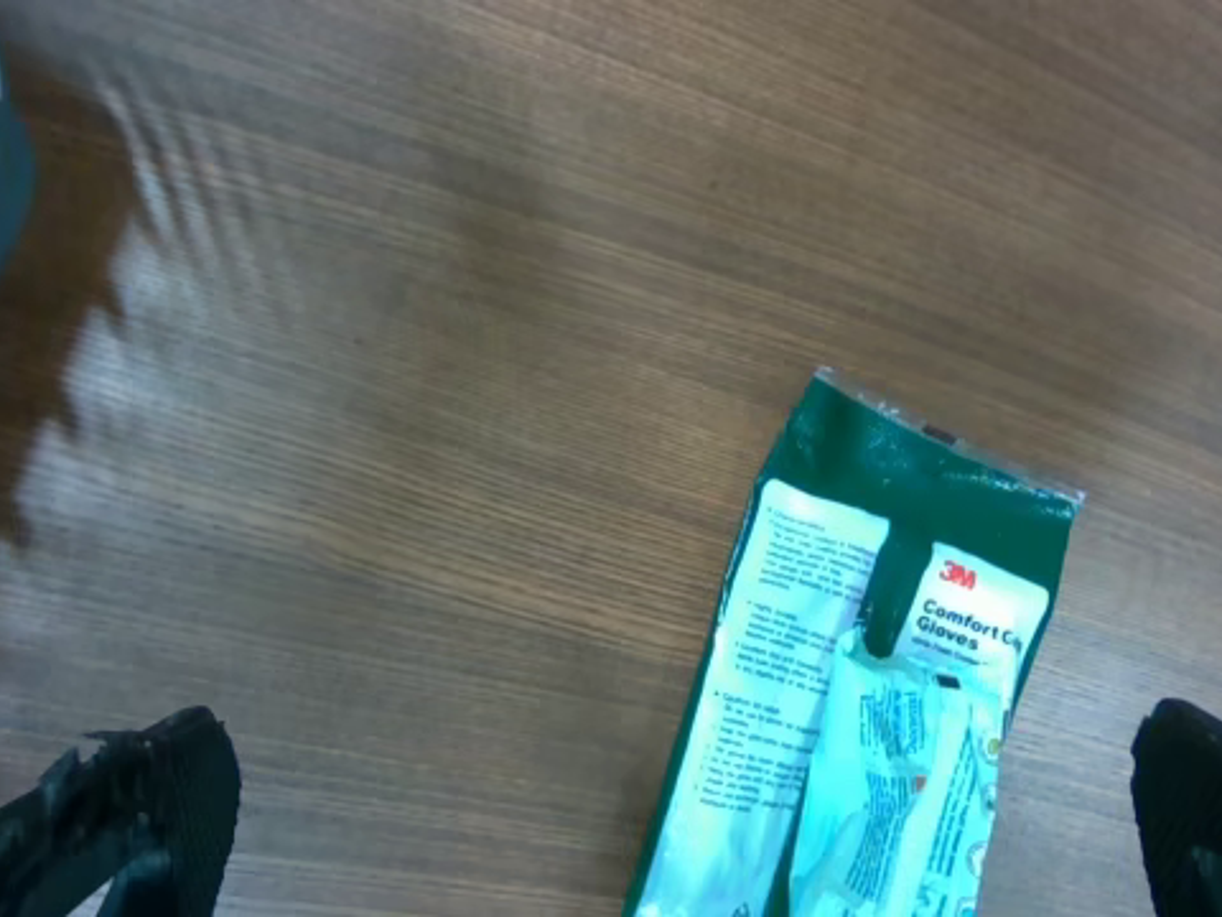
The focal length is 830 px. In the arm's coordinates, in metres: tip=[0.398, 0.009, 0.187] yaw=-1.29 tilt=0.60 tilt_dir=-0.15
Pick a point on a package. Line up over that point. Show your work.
Package: pixel (902, 538)
Going straight down, the gripper lands at: (544, 601)
Offset right in the image ≈ 0.134 m
Offset up in the image ≈ 0.023 m
Image right, in the arm's axes = (cos(yaw), sin(yaw)) = (cos(-1.29), sin(-1.29)) = (0.277, -0.961)
Image up, in the arm's axes = (-sin(yaw), cos(yaw)) = (0.961, 0.277)
Move = offset right · image right + offset up · image up = 0.134 · (0.277, -0.961) + 0.023 · (0.961, 0.277) = (0.059, -0.122) m
New position = tip + move = (0.398, 0.009) + (0.059, -0.122) = (0.457, -0.113) m
Length of the move = √(0.059² + (-0.122)²) = 0.136 m
Lined up to begin with (within 0.02 m)? 0.136 ≥ 0.02, so no
